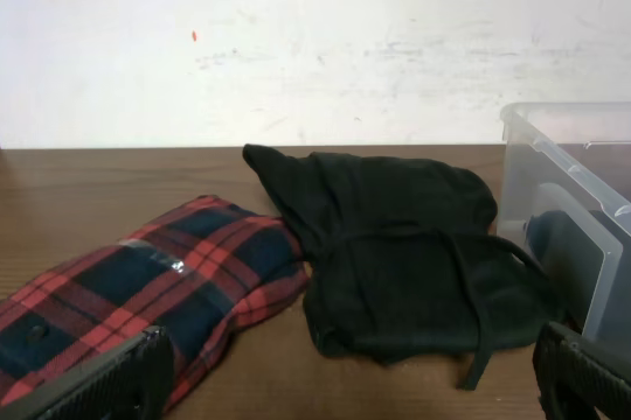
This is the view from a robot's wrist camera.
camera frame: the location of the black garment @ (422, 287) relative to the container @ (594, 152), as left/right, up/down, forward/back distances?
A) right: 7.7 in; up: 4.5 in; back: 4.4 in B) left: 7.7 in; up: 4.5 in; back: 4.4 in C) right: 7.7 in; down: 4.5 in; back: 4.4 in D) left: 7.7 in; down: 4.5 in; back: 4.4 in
D
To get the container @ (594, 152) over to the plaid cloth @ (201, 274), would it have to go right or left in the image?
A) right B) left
B
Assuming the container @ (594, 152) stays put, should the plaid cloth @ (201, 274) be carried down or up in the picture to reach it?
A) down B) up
B
